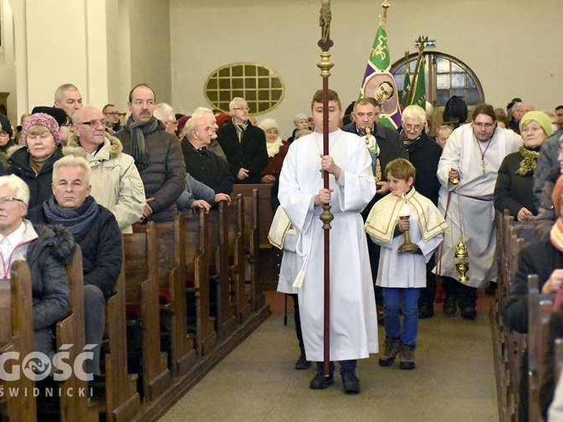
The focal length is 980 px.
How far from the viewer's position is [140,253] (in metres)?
5.82

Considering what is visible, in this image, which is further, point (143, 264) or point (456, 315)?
point (456, 315)

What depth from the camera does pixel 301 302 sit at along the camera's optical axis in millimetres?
6360

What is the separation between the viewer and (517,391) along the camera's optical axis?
478cm

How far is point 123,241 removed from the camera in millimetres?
5831

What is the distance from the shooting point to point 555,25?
1760cm

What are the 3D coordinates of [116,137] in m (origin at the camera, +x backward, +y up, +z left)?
(-6.48, 0.49, 1.10)

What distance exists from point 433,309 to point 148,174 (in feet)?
10.0

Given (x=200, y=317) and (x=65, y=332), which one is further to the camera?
(x=200, y=317)

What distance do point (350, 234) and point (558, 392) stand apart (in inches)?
153

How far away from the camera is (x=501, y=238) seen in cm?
745

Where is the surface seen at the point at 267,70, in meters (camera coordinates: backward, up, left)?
(-18.36, 2.64, 0.25)

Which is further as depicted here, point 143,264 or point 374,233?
point 374,233

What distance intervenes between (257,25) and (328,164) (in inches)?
503

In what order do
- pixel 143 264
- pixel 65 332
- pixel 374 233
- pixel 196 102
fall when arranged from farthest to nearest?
pixel 196 102 > pixel 374 233 > pixel 143 264 > pixel 65 332

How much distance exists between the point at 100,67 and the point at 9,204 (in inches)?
383

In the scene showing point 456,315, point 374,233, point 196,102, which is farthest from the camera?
point 196,102

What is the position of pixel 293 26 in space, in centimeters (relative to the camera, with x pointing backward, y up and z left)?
(-1823, 345, -22)

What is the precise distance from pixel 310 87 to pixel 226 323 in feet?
36.6

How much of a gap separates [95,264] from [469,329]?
12.8 feet

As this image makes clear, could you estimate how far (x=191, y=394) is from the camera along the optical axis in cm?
625

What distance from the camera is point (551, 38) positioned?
57.8 feet

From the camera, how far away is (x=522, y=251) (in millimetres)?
4161
